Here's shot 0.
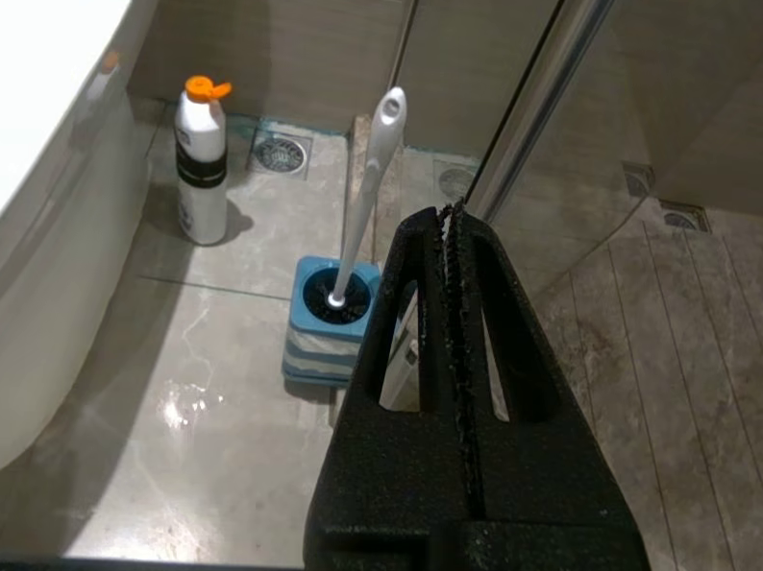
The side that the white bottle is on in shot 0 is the left.
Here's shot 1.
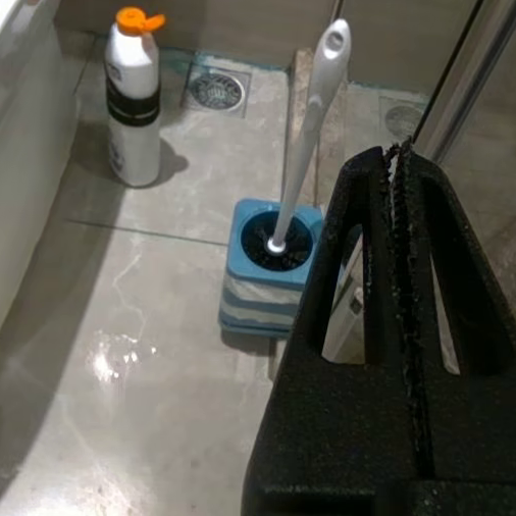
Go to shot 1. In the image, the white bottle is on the left.
